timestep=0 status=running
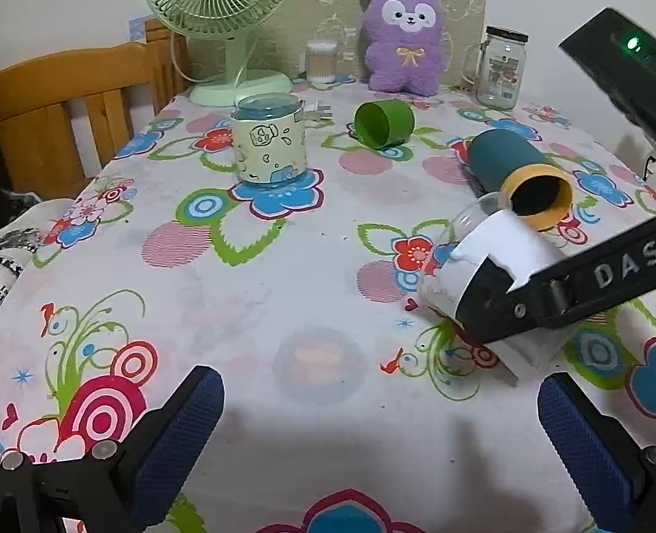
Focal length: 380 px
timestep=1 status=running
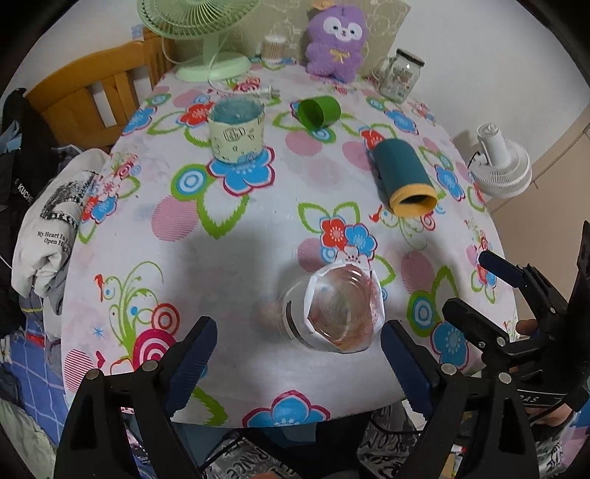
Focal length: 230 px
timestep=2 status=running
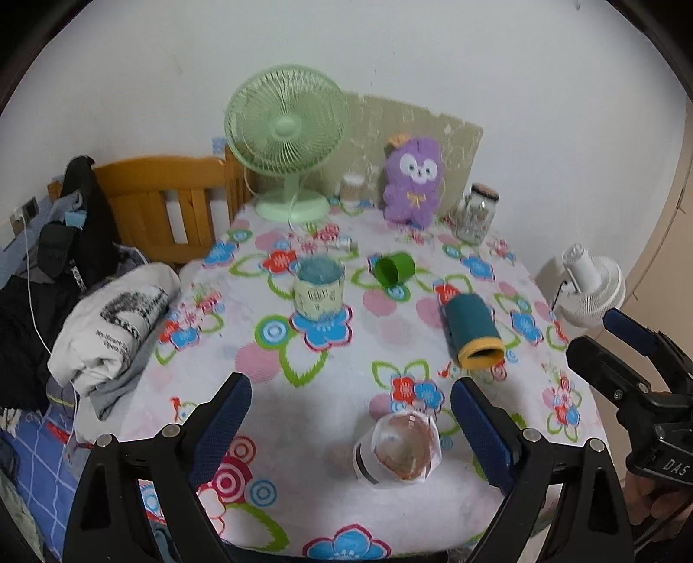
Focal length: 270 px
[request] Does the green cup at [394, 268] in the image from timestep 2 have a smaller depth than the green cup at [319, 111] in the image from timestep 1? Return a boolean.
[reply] False
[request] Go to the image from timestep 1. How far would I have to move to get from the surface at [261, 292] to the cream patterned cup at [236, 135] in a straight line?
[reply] 16.5 centimetres
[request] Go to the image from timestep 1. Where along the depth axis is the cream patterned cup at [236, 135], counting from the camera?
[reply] 20.9 centimetres
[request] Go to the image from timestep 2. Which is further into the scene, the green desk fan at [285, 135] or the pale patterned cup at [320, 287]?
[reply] The green desk fan
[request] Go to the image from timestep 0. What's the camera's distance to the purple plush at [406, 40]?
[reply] 52.1 centimetres
